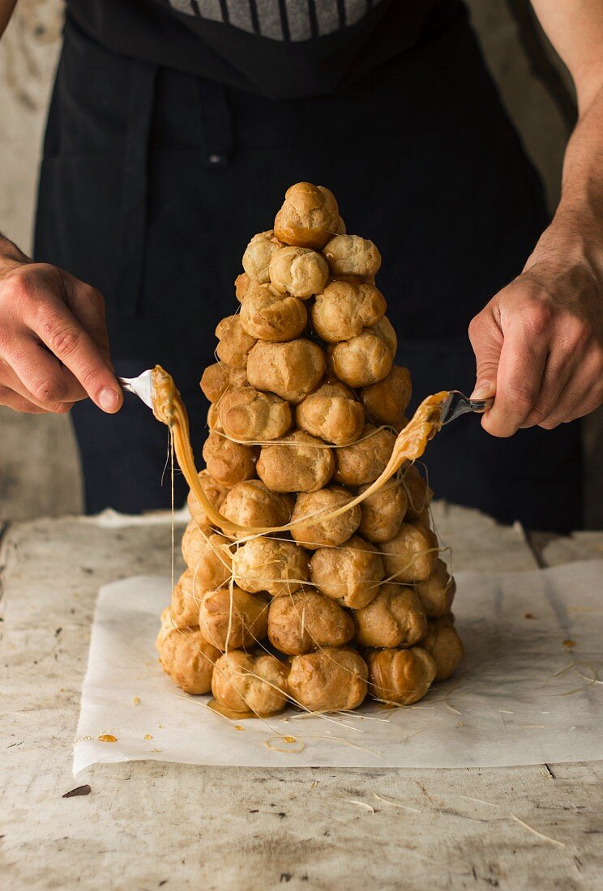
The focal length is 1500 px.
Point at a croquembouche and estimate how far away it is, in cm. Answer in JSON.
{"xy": [300, 472], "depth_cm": 90.3}
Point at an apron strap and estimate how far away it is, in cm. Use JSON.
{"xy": [135, 189], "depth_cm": 125.3}
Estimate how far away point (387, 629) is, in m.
0.923
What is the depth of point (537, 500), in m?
1.346
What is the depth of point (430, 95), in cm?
124.8
